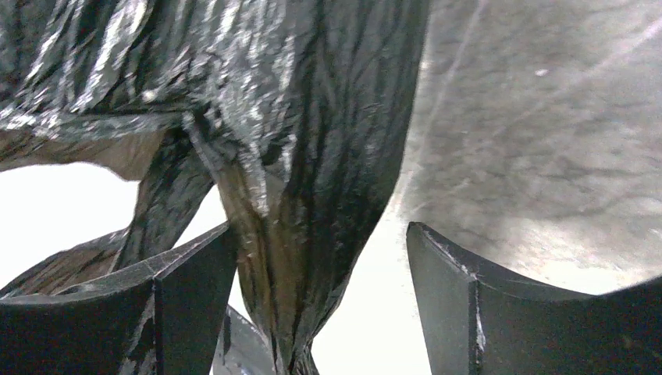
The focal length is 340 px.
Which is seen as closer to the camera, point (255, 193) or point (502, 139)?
point (255, 193)

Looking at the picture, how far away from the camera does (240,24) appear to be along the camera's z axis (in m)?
0.107

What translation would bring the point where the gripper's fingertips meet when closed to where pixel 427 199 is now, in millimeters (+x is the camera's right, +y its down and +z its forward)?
(64, -10, 70)

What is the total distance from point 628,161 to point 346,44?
0.132 m

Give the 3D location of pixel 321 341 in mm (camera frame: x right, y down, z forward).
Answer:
(-14, 142, 307)

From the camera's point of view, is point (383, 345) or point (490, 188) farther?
point (383, 345)

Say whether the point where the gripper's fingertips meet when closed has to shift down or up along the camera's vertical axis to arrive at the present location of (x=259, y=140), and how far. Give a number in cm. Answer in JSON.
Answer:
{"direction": "up", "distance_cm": 3.4}

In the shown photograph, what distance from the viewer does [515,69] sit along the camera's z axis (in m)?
0.177

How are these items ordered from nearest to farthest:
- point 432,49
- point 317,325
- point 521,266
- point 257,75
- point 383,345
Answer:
point 257,75 < point 317,325 < point 521,266 < point 432,49 < point 383,345

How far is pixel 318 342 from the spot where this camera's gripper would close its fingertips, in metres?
0.204

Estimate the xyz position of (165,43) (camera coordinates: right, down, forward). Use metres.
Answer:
(-0.059, -0.049, 0.115)

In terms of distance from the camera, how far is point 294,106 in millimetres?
109

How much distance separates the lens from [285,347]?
12.7cm

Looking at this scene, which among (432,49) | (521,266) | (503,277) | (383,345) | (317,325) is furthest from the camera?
(383,345)

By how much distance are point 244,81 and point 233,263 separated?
0.240ft

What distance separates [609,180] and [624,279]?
0.043 m

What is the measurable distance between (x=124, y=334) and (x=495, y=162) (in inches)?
7.15

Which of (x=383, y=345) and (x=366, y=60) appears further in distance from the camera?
(x=383, y=345)

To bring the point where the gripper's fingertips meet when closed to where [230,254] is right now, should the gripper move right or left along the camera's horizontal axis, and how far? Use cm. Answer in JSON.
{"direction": "left", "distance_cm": 3.7}

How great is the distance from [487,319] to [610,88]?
0.138 meters

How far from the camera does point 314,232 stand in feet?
0.394

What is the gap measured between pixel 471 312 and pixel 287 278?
0.065m

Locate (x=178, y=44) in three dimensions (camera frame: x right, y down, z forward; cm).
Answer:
(-5.4, -4.8, 11.4)

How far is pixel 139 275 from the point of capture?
0.277 feet

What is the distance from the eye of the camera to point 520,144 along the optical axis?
17.7 centimetres

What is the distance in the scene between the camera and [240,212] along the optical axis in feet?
0.401

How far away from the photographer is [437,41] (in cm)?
21.1
